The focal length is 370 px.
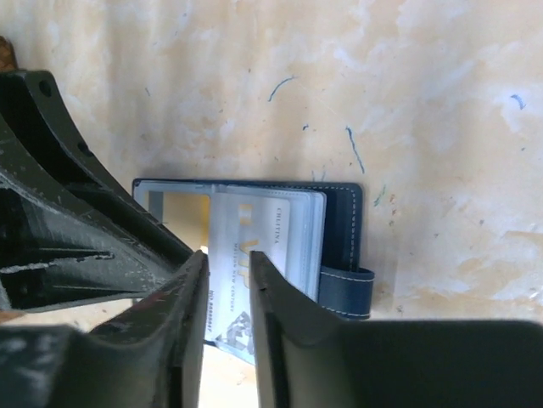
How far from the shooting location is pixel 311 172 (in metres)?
0.196

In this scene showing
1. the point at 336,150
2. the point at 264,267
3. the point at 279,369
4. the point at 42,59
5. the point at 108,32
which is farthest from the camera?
the point at 42,59

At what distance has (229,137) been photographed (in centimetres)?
21.9

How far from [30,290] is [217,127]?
13.3 centimetres

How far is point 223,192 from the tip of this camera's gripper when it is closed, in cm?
6.8

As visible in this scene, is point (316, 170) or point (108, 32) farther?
point (108, 32)

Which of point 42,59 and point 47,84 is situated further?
point 42,59

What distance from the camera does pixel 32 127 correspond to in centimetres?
15.9

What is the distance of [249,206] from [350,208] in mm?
54

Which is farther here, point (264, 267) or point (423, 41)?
point (423, 41)

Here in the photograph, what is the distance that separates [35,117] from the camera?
0.158 m

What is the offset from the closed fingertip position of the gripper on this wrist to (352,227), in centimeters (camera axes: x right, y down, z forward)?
(5.6, -1.0, 3.5)

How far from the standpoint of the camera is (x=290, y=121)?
200 mm

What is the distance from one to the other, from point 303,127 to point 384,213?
0.061 meters

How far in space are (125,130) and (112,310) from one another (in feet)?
0.458

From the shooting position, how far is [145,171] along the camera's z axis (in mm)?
254

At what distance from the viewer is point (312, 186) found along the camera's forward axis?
19.5 centimetres

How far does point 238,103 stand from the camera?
0.216 meters

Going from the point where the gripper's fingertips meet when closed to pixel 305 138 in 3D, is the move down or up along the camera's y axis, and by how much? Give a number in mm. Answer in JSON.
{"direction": "up", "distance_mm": 56}

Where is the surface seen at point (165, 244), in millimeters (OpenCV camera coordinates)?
(-52, 20, 176)

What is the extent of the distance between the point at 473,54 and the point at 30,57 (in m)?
0.355

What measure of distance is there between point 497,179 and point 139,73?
0.225m

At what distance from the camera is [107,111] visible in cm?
27.2

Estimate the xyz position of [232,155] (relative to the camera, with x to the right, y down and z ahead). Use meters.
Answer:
(-0.024, -0.029, 0.219)

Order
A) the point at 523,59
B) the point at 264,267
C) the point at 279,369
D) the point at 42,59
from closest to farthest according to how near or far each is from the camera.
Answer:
the point at 279,369 → the point at 264,267 → the point at 523,59 → the point at 42,59

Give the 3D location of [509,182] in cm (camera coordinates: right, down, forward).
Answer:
(9.6, -0.9, 15.6)

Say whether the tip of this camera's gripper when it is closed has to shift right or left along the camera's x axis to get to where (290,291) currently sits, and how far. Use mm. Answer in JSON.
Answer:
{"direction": "right", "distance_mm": 22}
